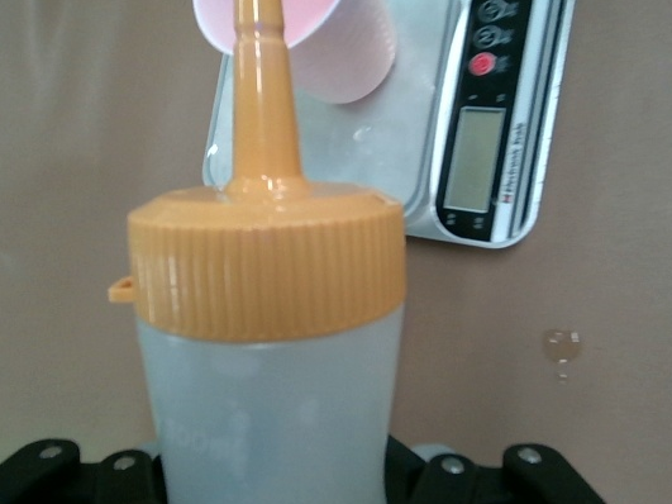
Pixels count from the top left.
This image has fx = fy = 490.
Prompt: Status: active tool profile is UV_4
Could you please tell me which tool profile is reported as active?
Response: The active tool profile is UV_4.

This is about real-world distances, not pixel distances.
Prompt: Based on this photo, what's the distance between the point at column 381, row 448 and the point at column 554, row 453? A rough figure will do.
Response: 4cm

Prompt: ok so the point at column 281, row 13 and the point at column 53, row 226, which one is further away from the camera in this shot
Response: the point at column 53, row 226

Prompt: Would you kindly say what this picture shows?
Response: It shows a translucent squeeze bottle with an orange top in front of a pale pink cup and a digital scale on a brown surface.

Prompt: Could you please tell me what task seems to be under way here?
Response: The gripper seems to be handling a squeeze bottle near a cup on a scale, perhaps to pour or weigh some liquid.

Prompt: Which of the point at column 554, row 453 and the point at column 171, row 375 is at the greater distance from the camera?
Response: the point at column 554, row 453

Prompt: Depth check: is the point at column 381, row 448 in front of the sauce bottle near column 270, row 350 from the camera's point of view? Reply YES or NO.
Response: NO

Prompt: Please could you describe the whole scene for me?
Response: A translucent bottle with a ribbed orange cap and nozzle stands in the foreground, with black gripper parts at the bottom edge. Behind it, a pale pink cup rests on a silver digital scale with a black control panel. The surface is brown, and a few drops of clear liquid lie on the right.

